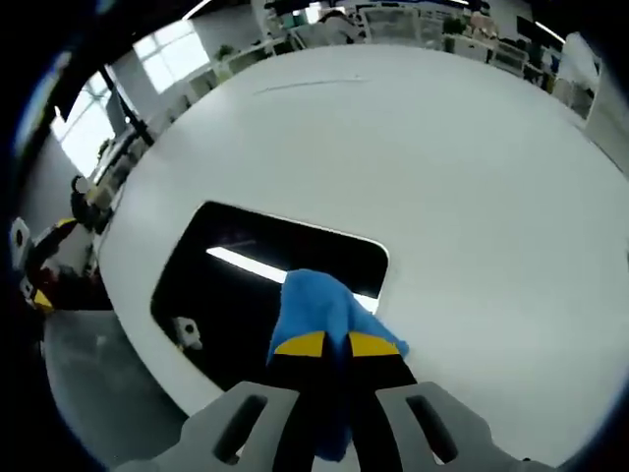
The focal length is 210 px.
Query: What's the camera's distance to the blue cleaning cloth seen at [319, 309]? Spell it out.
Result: Twelve centimetres.
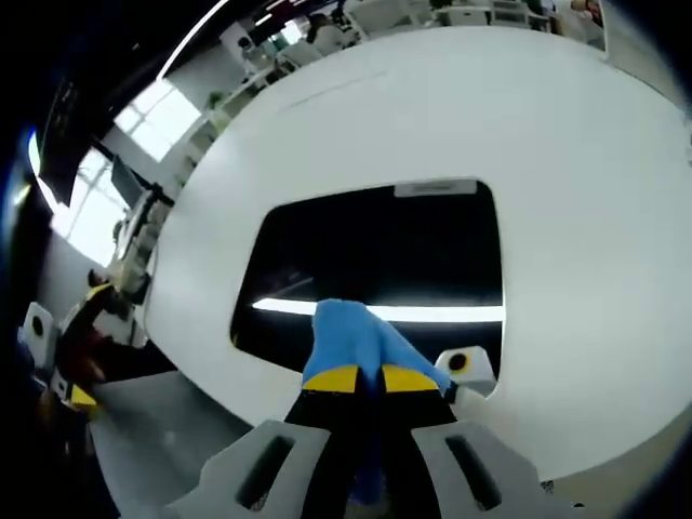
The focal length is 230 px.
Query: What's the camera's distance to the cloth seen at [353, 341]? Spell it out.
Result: Twelve centimetres.
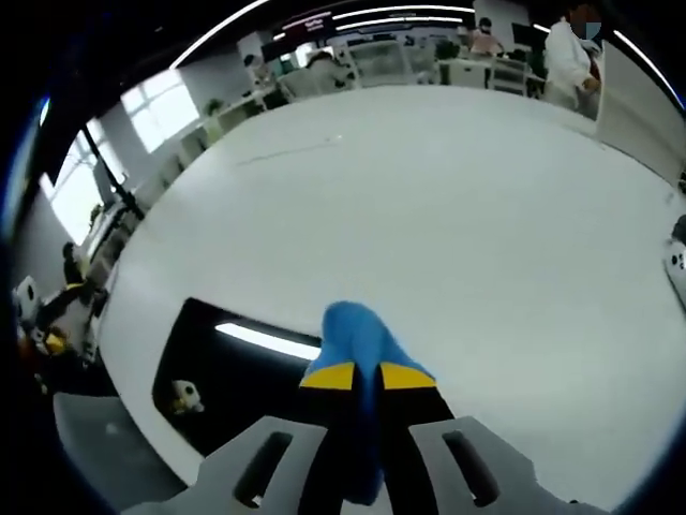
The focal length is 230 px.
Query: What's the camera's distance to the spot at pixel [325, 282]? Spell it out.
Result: Twenty-one centimetres.
